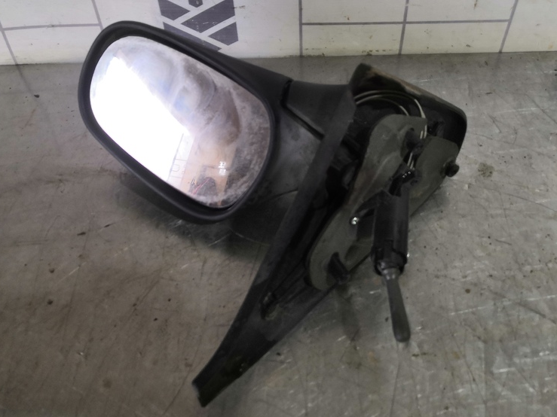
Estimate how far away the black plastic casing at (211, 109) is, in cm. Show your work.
Opposite edges: (78, 90), (311, 162)
True size ≈ 19.6 cm
Size in pixels = √((311 − 78)² + (162 − 90)²) = 244 px
Focal length ≈ 600 px
Depth = focal length × true size / size in pixels = 600 × 19.6 / 244 = 48.2 cm
